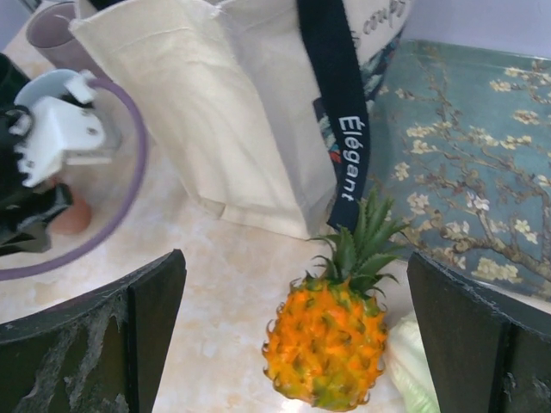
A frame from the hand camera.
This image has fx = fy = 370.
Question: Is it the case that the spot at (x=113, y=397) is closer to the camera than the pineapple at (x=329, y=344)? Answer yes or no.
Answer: Yes.

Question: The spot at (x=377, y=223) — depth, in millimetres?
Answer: 342 mm.

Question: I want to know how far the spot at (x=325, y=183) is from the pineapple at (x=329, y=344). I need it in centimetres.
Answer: 15.7 cm.

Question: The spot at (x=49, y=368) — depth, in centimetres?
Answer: 7.2 cm.

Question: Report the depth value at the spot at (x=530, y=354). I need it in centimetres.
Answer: 6.6 cm.

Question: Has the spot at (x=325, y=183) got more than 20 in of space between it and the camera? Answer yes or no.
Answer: No.

